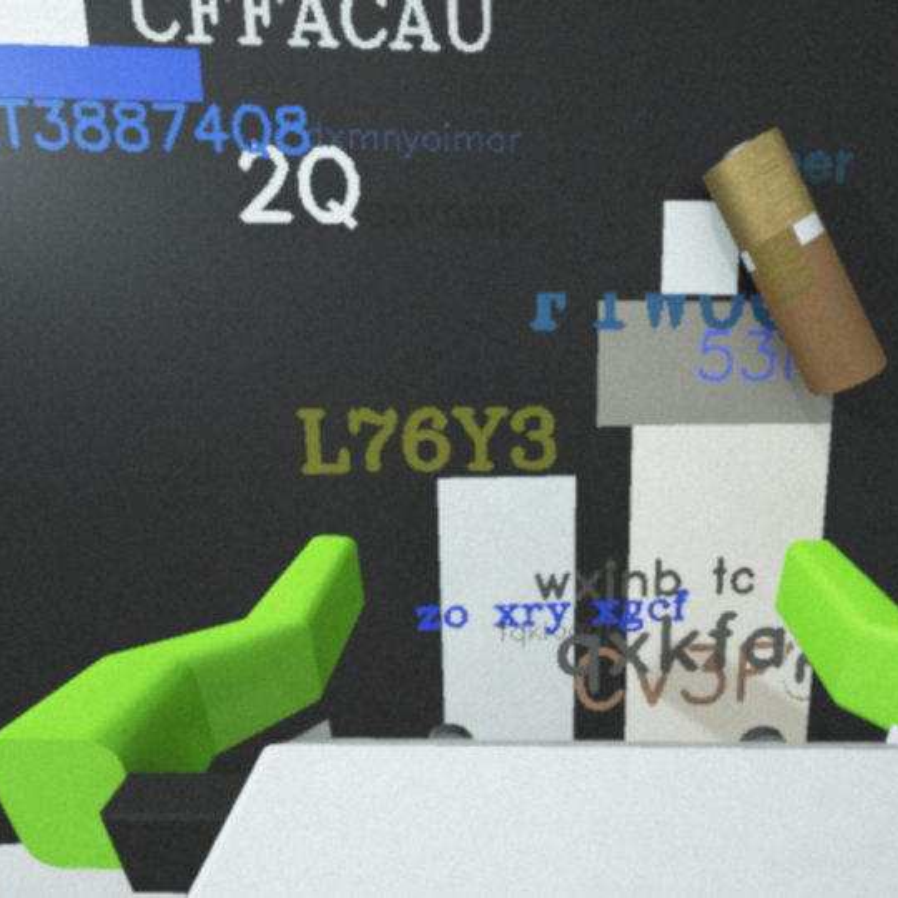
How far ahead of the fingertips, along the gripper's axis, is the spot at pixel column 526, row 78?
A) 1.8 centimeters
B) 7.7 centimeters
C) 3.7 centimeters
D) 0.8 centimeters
B) 7.7 centimeters

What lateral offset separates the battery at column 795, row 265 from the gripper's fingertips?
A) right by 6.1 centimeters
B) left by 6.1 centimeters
A) right by 6.1 centimeters

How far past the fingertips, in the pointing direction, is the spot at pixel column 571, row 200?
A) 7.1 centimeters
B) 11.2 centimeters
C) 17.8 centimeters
A) 7.1 centimeters

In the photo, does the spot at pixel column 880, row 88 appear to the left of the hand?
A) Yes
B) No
B) No

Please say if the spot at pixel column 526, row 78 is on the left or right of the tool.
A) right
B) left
B) left

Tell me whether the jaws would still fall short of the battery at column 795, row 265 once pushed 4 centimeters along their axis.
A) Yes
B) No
A) Yes

